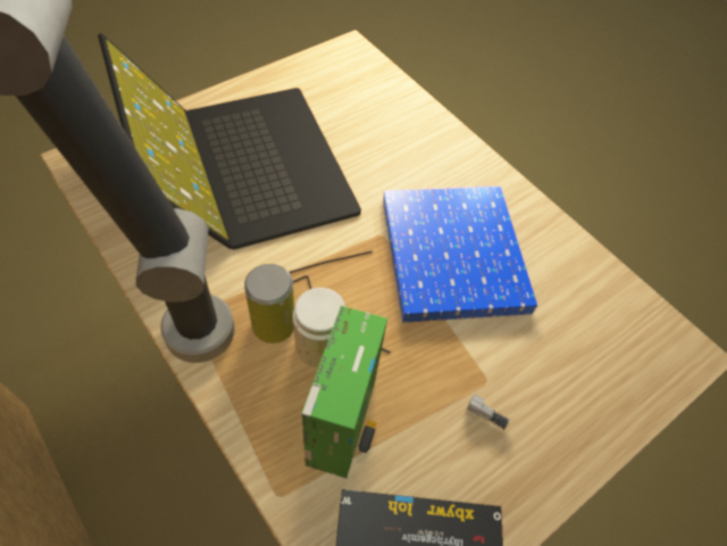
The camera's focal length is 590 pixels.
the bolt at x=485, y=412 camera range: 82cm
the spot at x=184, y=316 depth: 79cm
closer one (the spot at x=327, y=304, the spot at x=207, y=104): the spot at x=327, y=304
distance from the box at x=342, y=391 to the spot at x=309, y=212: 45cm
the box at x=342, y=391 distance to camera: 64cm
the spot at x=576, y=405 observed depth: 86cm
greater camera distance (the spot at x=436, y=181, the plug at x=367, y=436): the spot at x=436, y=181
